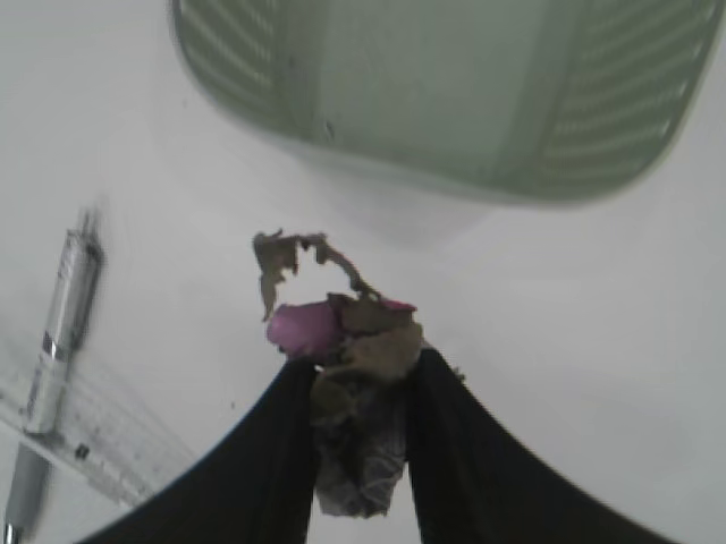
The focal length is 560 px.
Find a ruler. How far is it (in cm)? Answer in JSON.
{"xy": [115, 444], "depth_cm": 24.8}
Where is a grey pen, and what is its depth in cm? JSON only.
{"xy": [82, 257], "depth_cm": 24.4}
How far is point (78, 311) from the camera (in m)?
0.247
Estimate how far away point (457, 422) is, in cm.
8.7
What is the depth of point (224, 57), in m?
0.192
